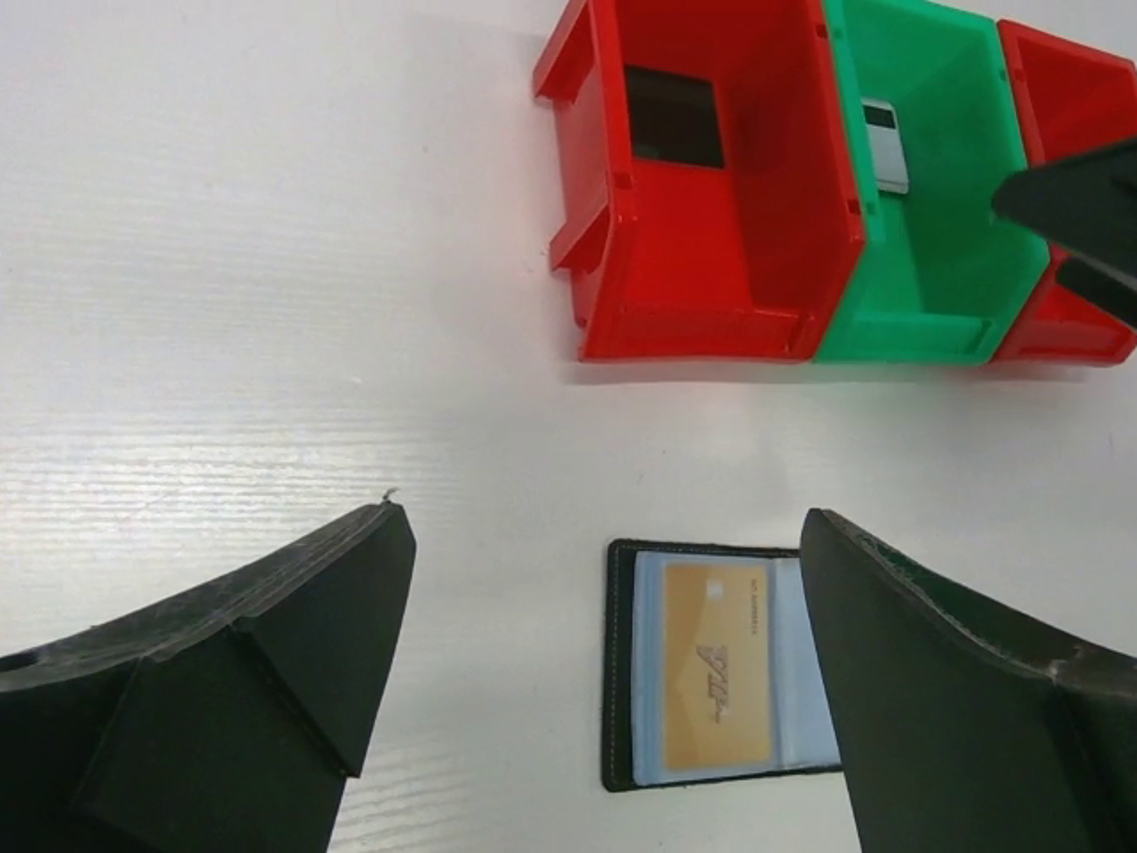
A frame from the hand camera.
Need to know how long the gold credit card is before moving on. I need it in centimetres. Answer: 8.7
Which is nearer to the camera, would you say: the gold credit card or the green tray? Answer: gold credit card
